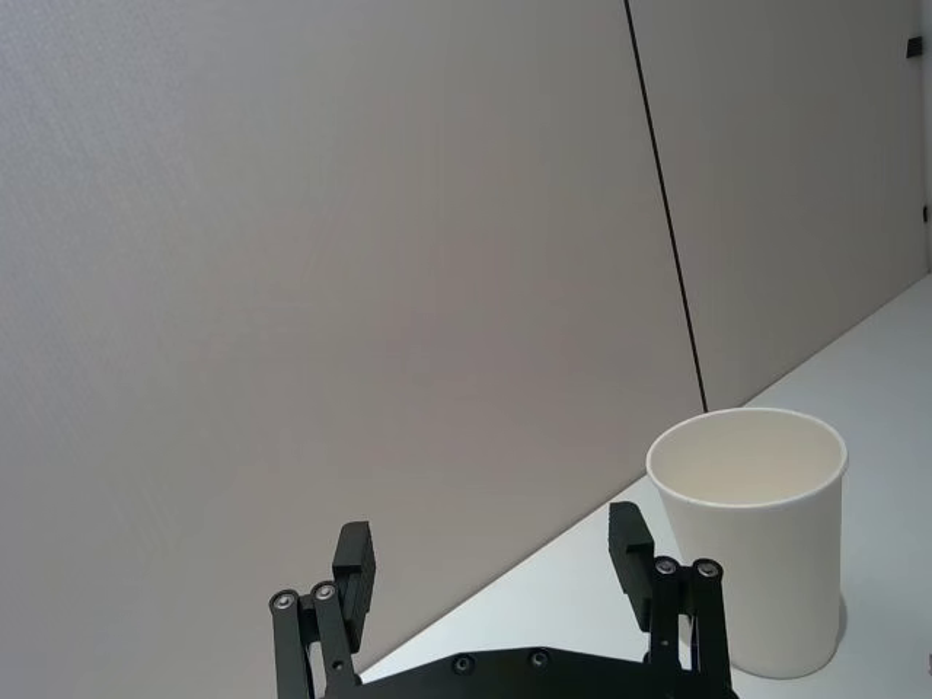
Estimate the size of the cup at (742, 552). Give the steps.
Actual span: about 13.1 cm
Opposite edges: (738, 669), (749, 408)
Span in pixels = sqrt((749 - 738)^2 + (669 - 408)^2) = 261 px
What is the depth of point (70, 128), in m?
0.265
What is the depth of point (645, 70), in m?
0.439
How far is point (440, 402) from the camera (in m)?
0.384
